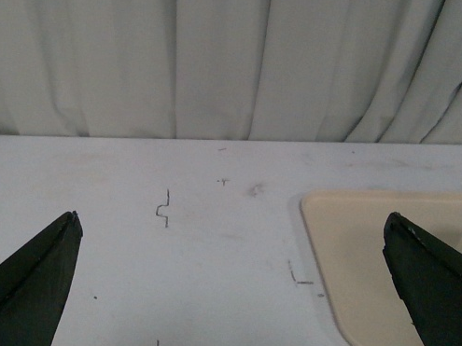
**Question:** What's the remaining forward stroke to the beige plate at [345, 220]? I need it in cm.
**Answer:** 26.6

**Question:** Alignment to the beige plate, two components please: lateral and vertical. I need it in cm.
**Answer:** 18.2 right, 24.8 down

